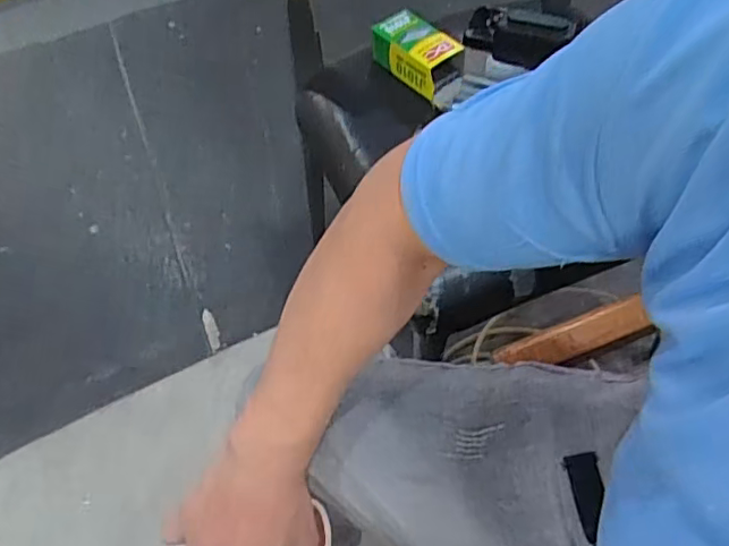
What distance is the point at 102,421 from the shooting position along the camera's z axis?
1119 millimetres

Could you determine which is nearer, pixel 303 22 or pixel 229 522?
pixel 229 522

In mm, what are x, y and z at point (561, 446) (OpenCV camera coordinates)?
(141, 125, 472)

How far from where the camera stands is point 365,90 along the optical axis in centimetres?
87.3

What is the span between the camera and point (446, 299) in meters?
0.698

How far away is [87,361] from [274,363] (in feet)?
2.789

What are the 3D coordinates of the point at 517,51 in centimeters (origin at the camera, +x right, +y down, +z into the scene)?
(20.7, -30.0, 88.1)

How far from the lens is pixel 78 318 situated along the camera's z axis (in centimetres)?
118.0

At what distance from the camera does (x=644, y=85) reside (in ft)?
0.826

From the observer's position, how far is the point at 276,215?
139.0 cm

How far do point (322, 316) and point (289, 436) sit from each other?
105 mm

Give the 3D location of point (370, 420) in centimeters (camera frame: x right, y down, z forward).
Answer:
(0.5, 12.1, 53.9)

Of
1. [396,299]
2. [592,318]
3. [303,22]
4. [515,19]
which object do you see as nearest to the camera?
[396,299]

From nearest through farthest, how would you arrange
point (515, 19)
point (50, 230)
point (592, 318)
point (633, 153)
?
1. point (633, 153)
2. point (592, 318)
3. point (515, 19)
4. point (50, 230)

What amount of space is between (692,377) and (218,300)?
1.055 metres

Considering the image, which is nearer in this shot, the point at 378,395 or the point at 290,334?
the point at 290,334

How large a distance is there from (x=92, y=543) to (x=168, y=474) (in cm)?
15.0

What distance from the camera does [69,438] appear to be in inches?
43.40

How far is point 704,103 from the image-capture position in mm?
235

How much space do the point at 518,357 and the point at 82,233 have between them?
43.19 inches

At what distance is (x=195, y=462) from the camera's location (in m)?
1.119

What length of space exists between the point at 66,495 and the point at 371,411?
75.8 cm

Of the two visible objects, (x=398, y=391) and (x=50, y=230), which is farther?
(x=50, y=230)
